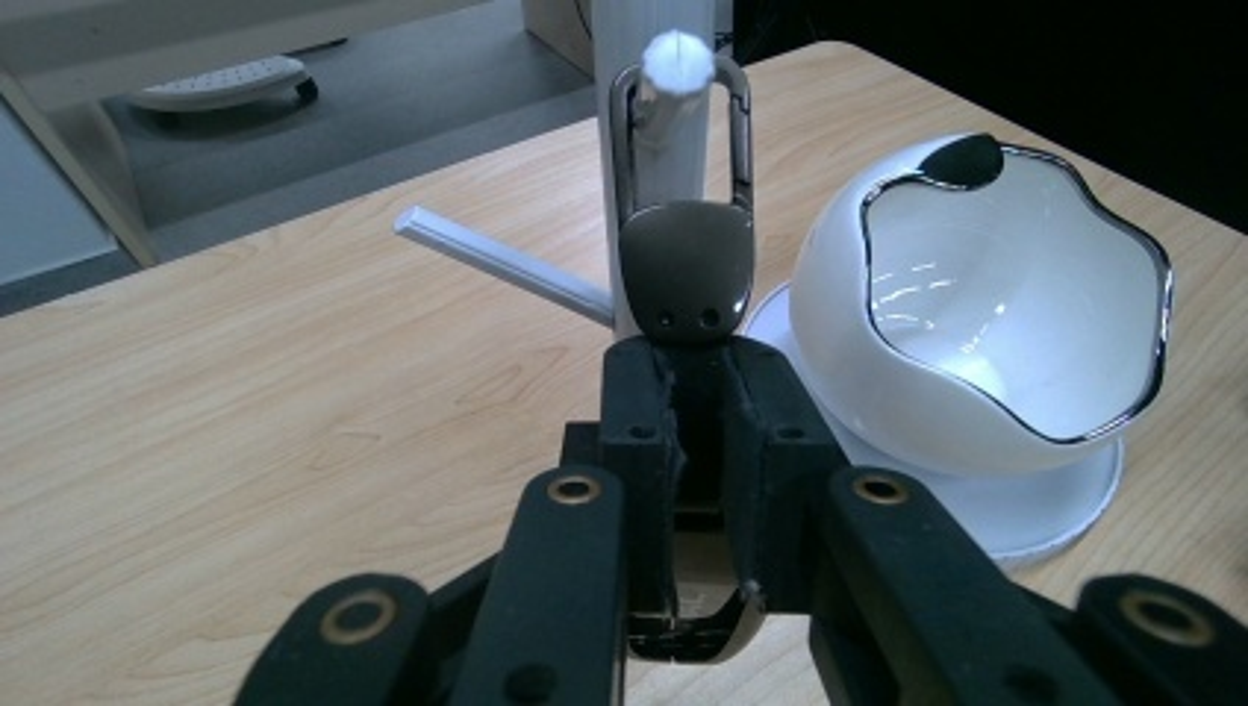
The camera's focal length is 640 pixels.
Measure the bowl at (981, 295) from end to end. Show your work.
Real size ≈ 12.2 cm
Edges: (842, 193), (1117, 437)
Apparent size = √((1117 - 842)² + (437 - 193)²) = 368 px
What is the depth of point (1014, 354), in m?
0.278
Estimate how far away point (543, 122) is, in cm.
151.5
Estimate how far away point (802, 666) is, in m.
0.226
